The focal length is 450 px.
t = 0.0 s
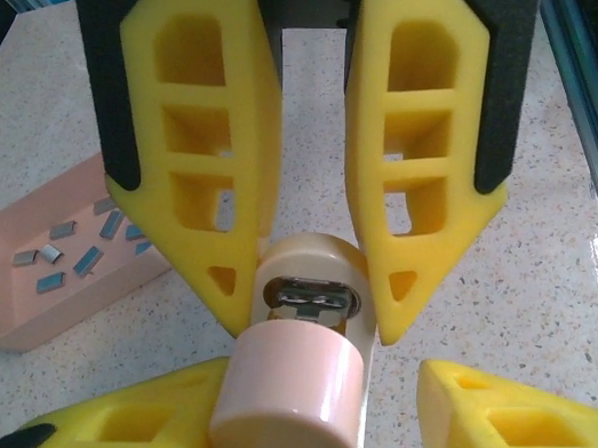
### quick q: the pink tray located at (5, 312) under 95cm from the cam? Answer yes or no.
yes

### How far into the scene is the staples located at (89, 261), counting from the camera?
40.8cm

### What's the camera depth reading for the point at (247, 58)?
6.7cm

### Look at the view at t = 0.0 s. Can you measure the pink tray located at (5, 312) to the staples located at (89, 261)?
8.6cm

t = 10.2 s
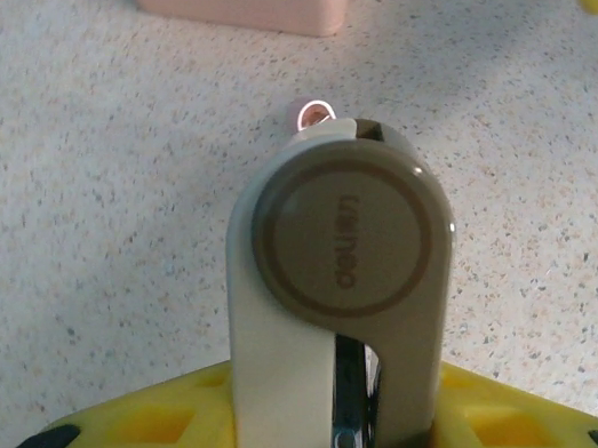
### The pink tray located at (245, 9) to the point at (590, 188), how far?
26.2cm

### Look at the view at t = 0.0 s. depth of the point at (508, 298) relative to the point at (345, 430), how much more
22.3cm

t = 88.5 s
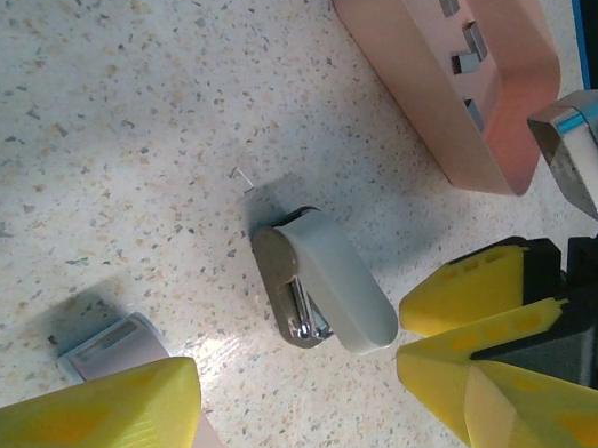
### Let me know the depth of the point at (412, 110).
25.5cm

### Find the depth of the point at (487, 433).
8.0cm

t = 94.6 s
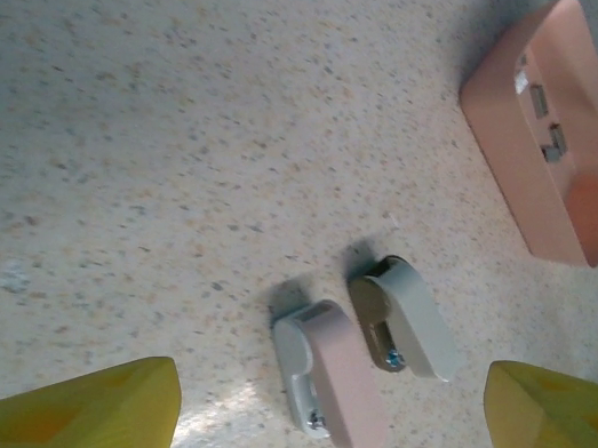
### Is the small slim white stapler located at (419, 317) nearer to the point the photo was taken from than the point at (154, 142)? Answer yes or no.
no

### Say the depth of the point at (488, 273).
31.6cm

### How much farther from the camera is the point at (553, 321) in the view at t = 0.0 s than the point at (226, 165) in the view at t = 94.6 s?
7.2cm

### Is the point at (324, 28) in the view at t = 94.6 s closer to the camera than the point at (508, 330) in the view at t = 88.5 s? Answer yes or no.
no

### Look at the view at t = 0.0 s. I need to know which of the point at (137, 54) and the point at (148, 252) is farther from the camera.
the point at (148, 252)

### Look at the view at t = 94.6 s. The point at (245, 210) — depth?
20.1cm

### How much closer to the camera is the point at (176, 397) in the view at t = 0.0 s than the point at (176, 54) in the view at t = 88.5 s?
10.1cm

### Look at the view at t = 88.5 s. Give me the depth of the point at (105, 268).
15.9cm

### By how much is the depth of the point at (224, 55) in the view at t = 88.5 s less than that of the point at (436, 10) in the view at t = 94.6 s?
9.7cm

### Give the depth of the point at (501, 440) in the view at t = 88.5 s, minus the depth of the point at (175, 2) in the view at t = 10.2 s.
-25.9cm

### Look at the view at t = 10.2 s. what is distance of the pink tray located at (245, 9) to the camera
31.9cm

